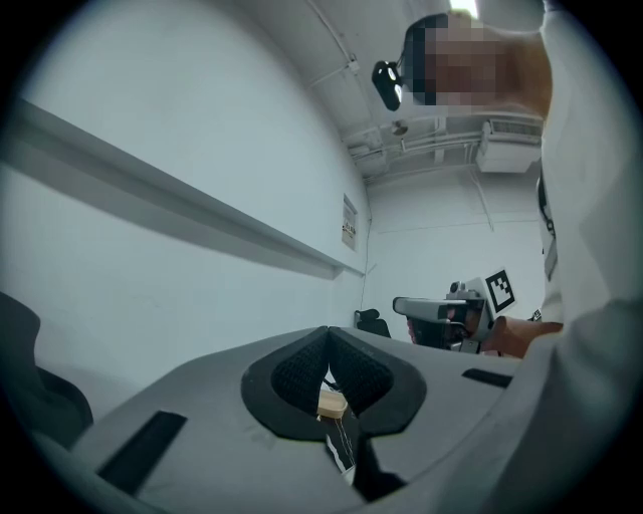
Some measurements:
1. Where along the depth axis is point 202,194, counting from the camera? Measure in meters.
0.44 m
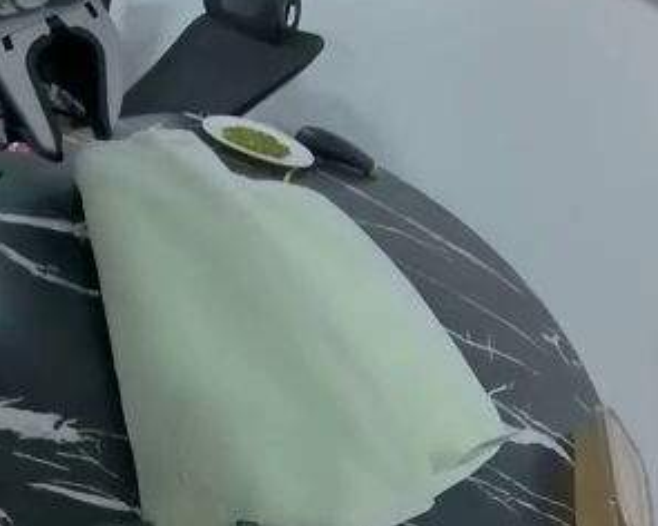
2. Where along the depth axis is point 199,290, counting from the camera? Measure in meters.
0.15 m
